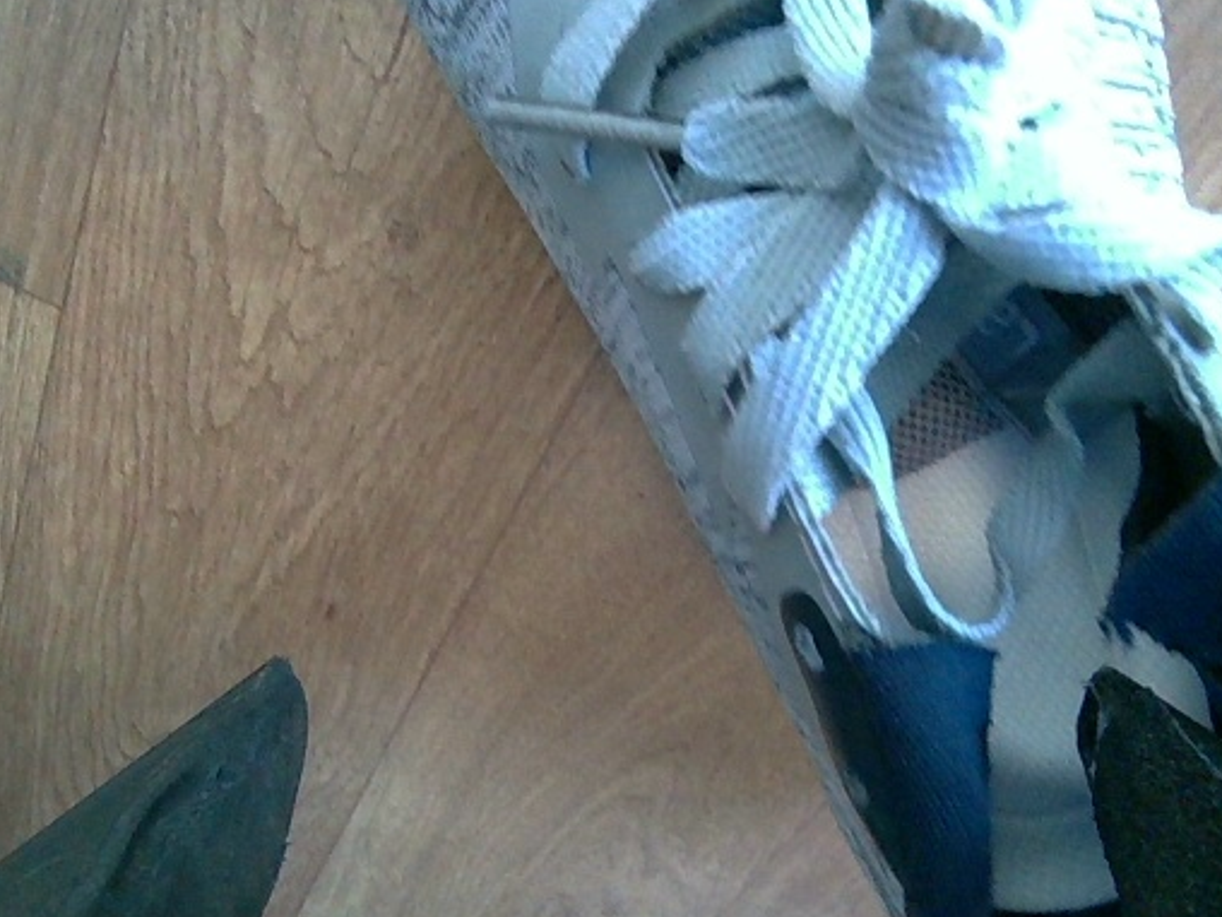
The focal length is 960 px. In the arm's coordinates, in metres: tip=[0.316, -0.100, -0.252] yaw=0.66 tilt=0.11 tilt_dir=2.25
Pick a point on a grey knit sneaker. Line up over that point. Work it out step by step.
Grey knit sneaker: at (838, 160)
Going straight down, the gripper lands at: (642, 392)
Offset right in the image: about 0.010 m
Offset up in the image: about 0.054 m
Image right, in the arm's axes = (cos(yaw), sin(yaw)) = (cos(0.66), sin(0.66)) = (0.790, 0.613)
Image up, in the arm's axes = (-sin(yaw), cos(yaw)) = (-0.613, 0.790)
Move = offset right * image right + offset up * image up = 0.010 * (0.790, 0.613) + 0.054 * (-0.613, 0.790) = (-0.025, 0.049) m
Target = tip + move = (0.316, -0.100) + (-0.025, 0.049) = (0.291, -0.051) m
Length of the move = sqrt((-0.025)^2 + 0.049^2) = 0.055 m
Lined up to begin with (within 0.02 m)? 0.055 >= 0.02, so no
